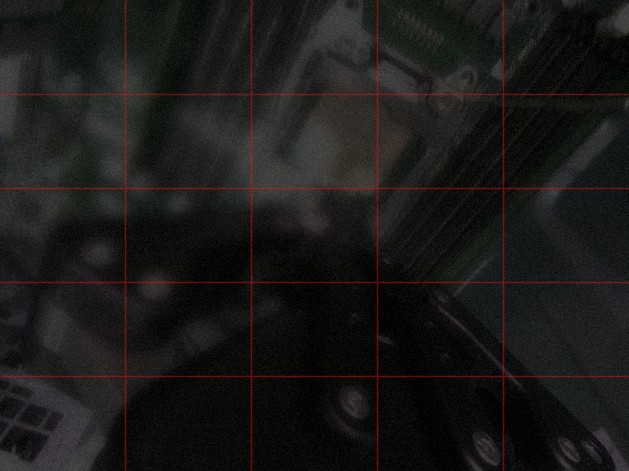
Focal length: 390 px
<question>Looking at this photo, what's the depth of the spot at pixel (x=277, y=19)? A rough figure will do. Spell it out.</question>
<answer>Fifteen centimetres</answer>
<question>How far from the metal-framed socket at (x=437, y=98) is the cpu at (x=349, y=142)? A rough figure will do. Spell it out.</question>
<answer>Four centimetres</answer>
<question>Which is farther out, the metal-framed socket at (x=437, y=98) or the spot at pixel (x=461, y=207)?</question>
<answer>The spot at pixel (x=461, y=207)</answer>
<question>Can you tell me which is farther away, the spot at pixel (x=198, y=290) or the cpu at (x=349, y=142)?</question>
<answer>The cpu at (x=349, y=142)</answer>
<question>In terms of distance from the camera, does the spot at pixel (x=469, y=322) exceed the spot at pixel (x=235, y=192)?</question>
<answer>Nope</answer>
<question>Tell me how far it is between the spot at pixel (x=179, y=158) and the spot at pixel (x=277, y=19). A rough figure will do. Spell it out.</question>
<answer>Eight centimetres</answer>
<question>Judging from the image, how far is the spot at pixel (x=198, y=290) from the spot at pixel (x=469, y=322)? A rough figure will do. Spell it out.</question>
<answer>Eight centimetres</answer>
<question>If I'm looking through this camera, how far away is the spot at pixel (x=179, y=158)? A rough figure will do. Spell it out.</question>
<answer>Eighteen centimetres</answer>
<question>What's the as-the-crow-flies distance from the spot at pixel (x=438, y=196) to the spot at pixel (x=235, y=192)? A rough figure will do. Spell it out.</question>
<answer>Ten centimetres</answer>
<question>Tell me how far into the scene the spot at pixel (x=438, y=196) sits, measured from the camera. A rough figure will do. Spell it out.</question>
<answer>Nineteen centimetres</answer>
